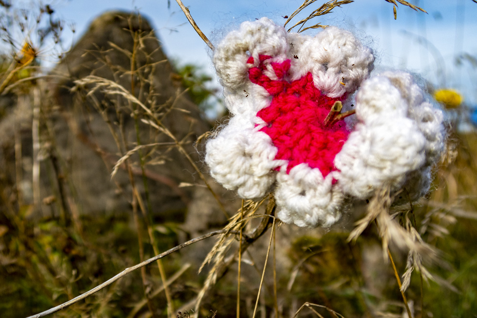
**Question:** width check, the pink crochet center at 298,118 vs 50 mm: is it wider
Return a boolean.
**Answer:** False

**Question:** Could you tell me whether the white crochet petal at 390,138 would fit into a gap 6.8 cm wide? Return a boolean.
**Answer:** True

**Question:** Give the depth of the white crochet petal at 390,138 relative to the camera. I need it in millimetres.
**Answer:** 124 mm.

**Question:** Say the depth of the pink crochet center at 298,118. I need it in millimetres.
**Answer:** 146 mm.

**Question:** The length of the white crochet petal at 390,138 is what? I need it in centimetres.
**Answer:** 4.2 cm.

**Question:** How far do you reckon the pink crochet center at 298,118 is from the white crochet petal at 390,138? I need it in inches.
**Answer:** 1.4 in.

